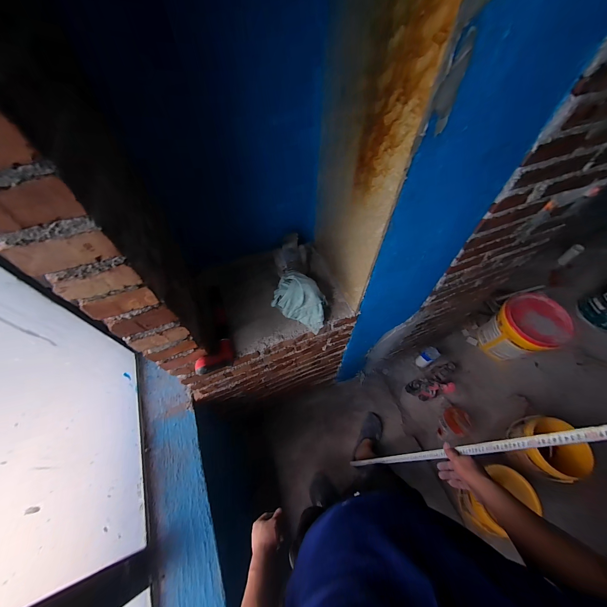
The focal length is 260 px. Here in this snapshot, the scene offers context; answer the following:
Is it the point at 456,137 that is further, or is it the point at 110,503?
the point at 110,503

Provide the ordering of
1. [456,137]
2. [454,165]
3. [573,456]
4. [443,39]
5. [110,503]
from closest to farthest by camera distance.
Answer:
1. [443,39]
2. [456,137]
3. [454,165]
4. [110,503]
5. [573,456]

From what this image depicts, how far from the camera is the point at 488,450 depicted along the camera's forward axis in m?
0.573

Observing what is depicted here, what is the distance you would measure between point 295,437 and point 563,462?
129.4 centimetres

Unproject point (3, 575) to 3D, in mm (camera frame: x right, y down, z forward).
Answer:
(-410, 372, 354)

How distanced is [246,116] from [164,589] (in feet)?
3.993

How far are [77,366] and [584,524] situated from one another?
6.363 ft

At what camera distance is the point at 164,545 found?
26.15 inches

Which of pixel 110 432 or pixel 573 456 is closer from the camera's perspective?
pixel 110 432

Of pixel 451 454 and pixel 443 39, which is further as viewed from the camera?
pixel 451 454

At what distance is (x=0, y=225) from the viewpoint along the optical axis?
26.9 cm

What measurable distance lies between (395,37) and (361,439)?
1.441 meters

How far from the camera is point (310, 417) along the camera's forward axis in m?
1.452

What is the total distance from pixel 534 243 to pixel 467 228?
46.9 cm

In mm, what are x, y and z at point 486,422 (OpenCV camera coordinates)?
(1078, 703, 1525)

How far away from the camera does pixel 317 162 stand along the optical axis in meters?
0.714

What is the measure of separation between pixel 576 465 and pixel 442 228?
1.413 metres

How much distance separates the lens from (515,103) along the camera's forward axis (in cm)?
40.0

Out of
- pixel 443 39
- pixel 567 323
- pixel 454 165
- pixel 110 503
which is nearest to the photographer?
pixel 443 39

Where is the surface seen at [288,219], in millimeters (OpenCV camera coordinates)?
(-50, -283, 871)

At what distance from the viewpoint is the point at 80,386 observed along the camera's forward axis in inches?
23.40

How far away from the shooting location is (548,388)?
4.859 ft

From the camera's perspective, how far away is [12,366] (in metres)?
0.467
